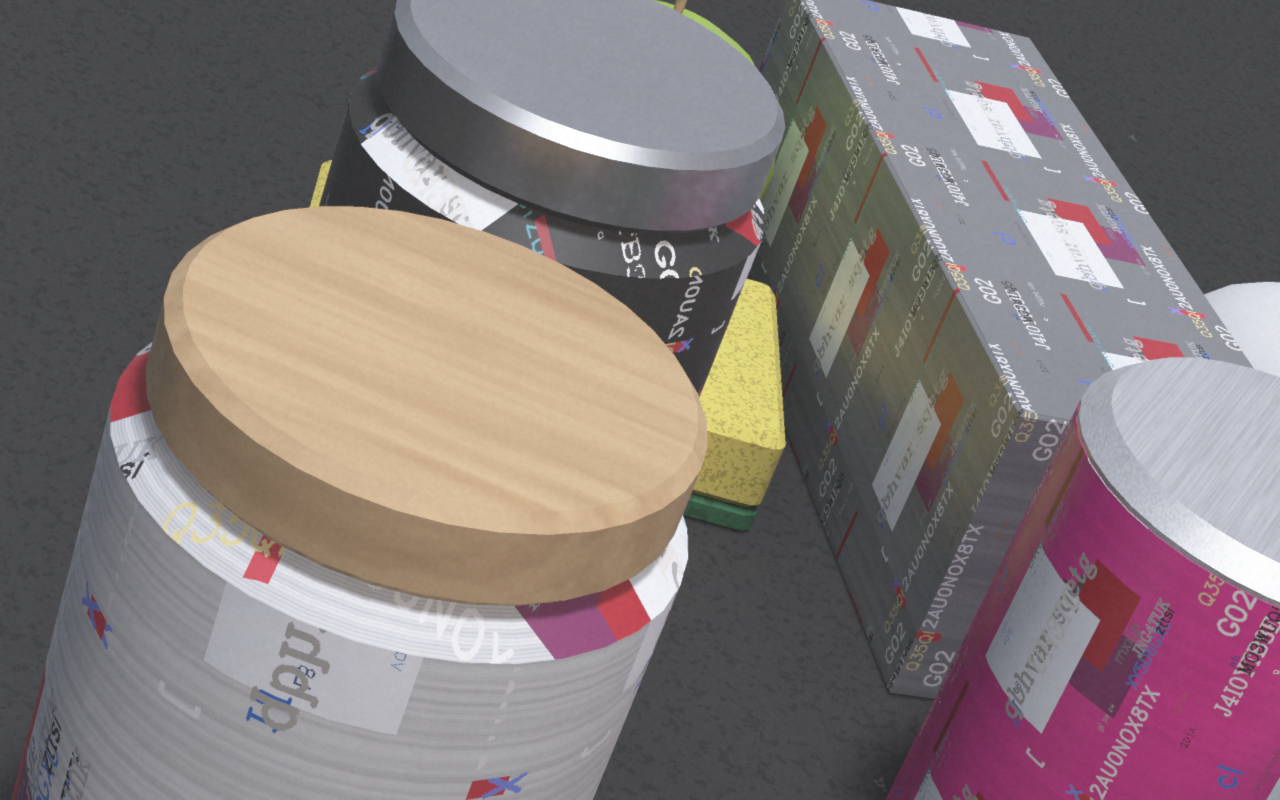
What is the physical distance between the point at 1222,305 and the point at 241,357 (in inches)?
13.17

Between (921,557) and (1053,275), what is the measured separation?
0.236 feet

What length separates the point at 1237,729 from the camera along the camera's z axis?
1.306 ft

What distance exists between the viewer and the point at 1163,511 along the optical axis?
39.5 centimetres

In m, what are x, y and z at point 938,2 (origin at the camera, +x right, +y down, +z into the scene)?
(0.105, -0.139, 0.883)

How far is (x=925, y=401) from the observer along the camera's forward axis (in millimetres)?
527

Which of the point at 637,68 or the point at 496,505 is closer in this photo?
the point at 496,505

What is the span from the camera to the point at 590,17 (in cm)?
42.0

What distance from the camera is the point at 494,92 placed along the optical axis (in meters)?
0.383

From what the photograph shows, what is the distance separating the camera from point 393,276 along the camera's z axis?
345 mm

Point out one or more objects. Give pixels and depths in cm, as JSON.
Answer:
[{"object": "box", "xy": [945, 300], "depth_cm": 52.6}]

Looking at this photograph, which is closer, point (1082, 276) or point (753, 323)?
point (1082, 276)

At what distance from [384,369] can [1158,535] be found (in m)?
0.136

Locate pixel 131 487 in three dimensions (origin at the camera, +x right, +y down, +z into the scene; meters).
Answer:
(-0.065, 0.011, 0.320)

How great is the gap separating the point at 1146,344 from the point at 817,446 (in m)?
0.085

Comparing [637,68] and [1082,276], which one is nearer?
[637,68]

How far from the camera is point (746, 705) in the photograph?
0.503 metres

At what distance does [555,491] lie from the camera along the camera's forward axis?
313 millimetres
